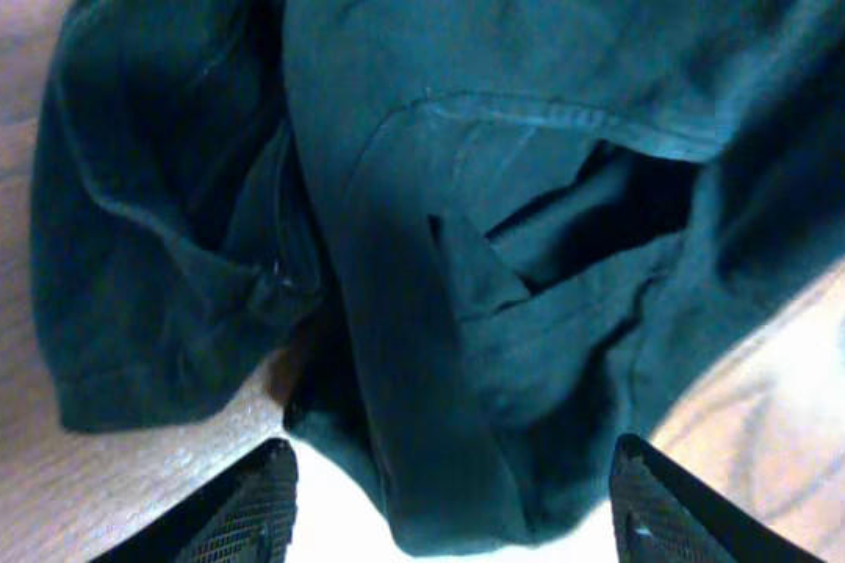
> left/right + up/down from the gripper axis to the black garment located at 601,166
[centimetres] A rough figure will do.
right 6, up 3
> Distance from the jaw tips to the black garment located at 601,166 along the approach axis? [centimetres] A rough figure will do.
12
